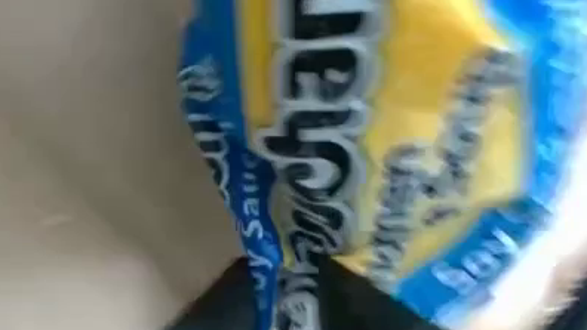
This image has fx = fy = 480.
Prompt: Is the blue-and-yellow packet at column 396, row 145 nearer than 2 inches to the camera or not?
Response: no

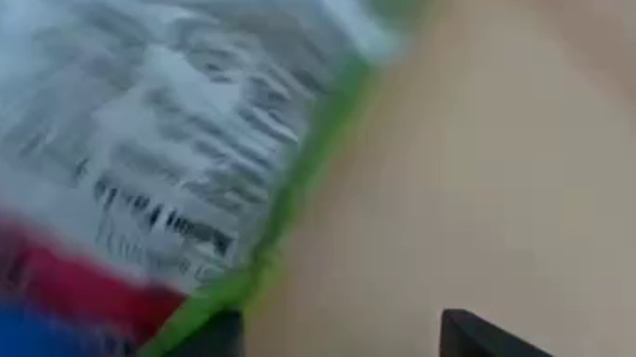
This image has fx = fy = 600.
Prompt: Is the surface at column 350, row 224 nearer than 11 inches to the camera or not?
Response: yes

